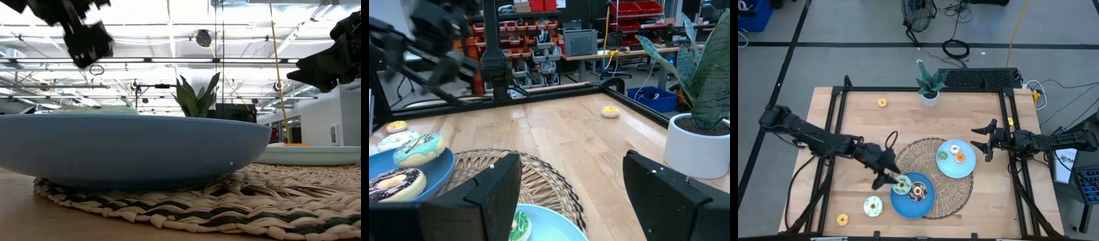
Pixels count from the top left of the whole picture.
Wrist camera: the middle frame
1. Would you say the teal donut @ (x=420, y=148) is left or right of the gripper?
Left.
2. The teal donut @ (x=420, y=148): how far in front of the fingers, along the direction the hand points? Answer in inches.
9 in.
